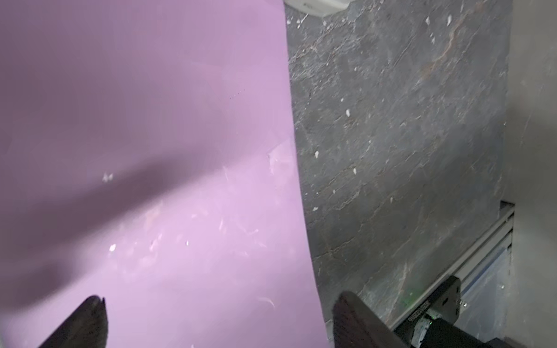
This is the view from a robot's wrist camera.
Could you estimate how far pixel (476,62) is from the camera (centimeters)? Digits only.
45.9

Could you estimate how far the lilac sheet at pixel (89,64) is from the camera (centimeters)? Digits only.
8.7

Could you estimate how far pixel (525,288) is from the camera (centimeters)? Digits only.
70.6

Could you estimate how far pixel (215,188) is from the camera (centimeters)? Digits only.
13.2

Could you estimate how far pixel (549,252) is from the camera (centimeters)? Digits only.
65.3

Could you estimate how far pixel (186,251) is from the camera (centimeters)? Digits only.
13.0

